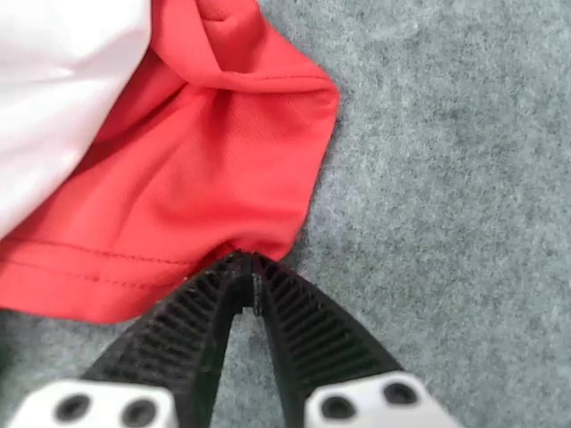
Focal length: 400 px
Q1. How far away does the red shirt seen at (x=179, y=187) sit from the point where this was shot? A rough figure will do.
A1. 13 cm

Q2. Of point (x=508, y=370) and point (x=106, y=193), which lies nearer to the camera?
A2. point (x=106, y=193)

Q3. How far off is point (x=381, y=122) from whoever took this picture? A rough figure will do.
A3. 15 cm

Q4. What's the depth to point (x=565, y=341)? A rough figure will do.
A4. 15 cm

